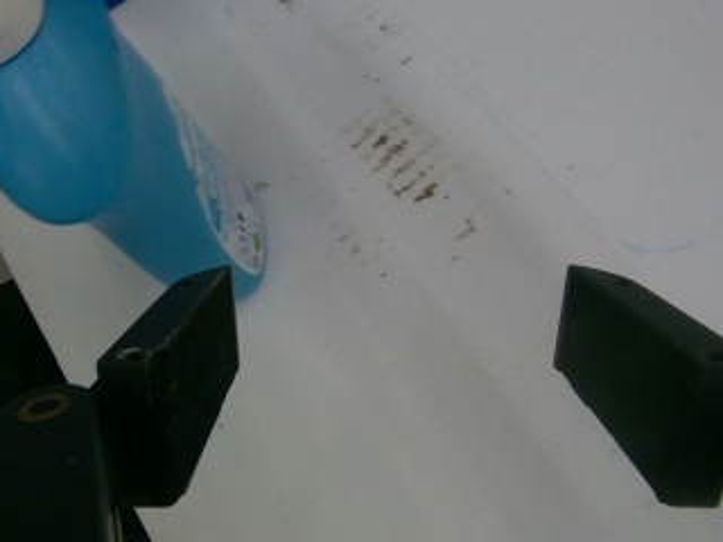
**Question:** Judging by depth only, is point (581, 482) nearer to the viewer than point (491, 98)? Answer yes or no.
**Answer:** yes

**Question:** distance camera point (294, 292)
(Unit: centimeters) Digits only.
**Answer:** 28.6

**Question:** Identify whichever of point (326, 150) and point (16, 35) lies farther from the camera.
**Answer:** point (326, 150)

**Question:** How far apart, point to point, are point (294, 292) and point (581, 482) (centimeters)? Digits only.
**Answer:** 17.9

